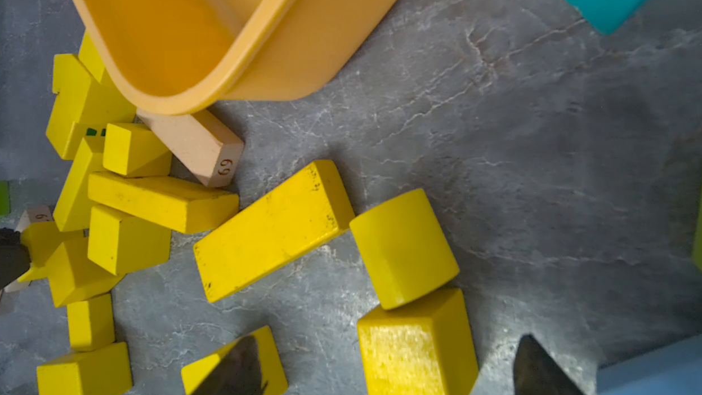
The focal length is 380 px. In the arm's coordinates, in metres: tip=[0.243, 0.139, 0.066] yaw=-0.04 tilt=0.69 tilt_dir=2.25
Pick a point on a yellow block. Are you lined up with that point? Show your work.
Yellow block: at (303, 214)
Spot straight below the gripper: (425, 321)
Gap right in the picture ≈ -0.061 m
Gap up in the picture ≈ 0.026 m
Picture right, in the arm's axes = (cos(yaw), sin(yaw)) = (cos(-0.04), sin(-0.04)) = (0.999, -0.040)
Picture up, in the arm's axes = (-sin(yaw), cos(yaw)) = (0.040, 0.999)
Move = gap right · picture right + gap up · picture up = -0.061 · (0.999, -0.040) + 0.026 · (0.040, 0.999) = (-0.060, 0.028) m
Goal = tip + move = (0.243, 0.139) + (-0.060, 0.028) = (0.183, 0.167) m
Length of the move = √((-0.060)² + 0.028²) = 0.066 m
Lined up (within 0.02 m)? 0.066 ≥ 0.02, so no
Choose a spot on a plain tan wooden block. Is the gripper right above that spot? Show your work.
Plain tan wooden block: at (197, 136)
Spot straight below the gripper: (425, 321)
Gap right in the picture ≈ -0.130 m
Gap up in the picture ≈ 0.058 m
Picture right, in the arm's axes = (cos(yaw), sin(yaw)) = (cos(-0.04), sin(-0.04)) = (0.999, -0.040)
Picture up, in the arm's axes = (-sin(yaw), cos(yaw)) = (0.040, 0.999)
Move = gap right · picture right + gap up · picture up = -0.130 · (0.999, -0.040) + 0.058 · (0.040, 0.999) = (-0.128, 0.063) m
Goal = tip + move = (0.243, 0.139) + (-0.128, 0.063) = (0.115, 0.202) m
Length of the move = √((-0.128)² + 0.063²) = 0.143 m
Lined up (within 0.02 m)? 0.143 ≥ 0.02, so no
